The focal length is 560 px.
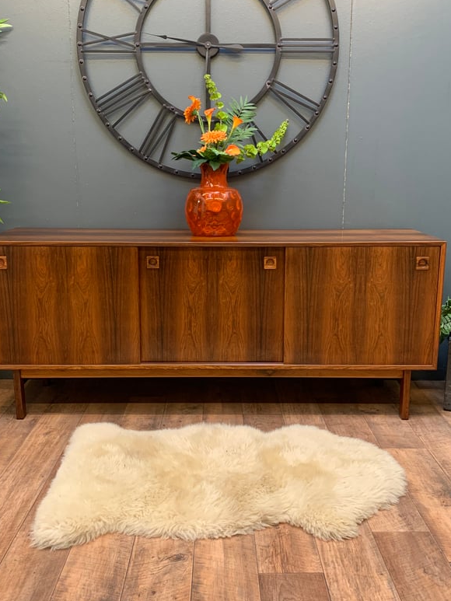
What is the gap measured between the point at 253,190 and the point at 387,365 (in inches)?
37.0

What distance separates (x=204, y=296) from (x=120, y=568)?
0.99 meters

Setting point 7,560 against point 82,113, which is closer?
point 7,560

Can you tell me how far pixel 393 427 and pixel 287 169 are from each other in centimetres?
117

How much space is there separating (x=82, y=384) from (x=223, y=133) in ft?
4.29

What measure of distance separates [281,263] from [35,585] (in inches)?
50.6

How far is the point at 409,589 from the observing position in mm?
1333

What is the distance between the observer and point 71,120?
2.40m

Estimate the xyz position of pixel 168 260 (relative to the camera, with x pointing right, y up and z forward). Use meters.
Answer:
(-0.21, 0.15, 2.07)

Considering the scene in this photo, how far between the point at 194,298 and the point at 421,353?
2.96ft

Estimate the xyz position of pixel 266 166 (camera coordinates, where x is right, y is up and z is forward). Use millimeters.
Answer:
(181, 594, 2441)

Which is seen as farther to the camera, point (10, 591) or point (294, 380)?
point (294, 380)

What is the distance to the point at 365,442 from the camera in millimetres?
2021

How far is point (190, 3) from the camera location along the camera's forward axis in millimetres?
2292

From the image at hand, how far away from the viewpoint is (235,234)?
225 centimetres

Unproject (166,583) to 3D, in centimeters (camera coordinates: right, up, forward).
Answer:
(-14, -67, 135)

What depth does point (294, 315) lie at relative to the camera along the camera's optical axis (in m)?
2.13

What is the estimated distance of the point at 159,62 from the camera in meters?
2.35

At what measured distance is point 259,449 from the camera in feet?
6.29

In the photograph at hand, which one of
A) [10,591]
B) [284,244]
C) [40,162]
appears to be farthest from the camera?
[40,162]

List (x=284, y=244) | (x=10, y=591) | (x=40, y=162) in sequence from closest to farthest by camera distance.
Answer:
(x=10, y=591)
(x=284, y=244)
(x=40, y=162)

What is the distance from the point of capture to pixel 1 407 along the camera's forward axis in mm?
2341

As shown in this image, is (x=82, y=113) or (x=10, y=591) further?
(x=82, y=113)
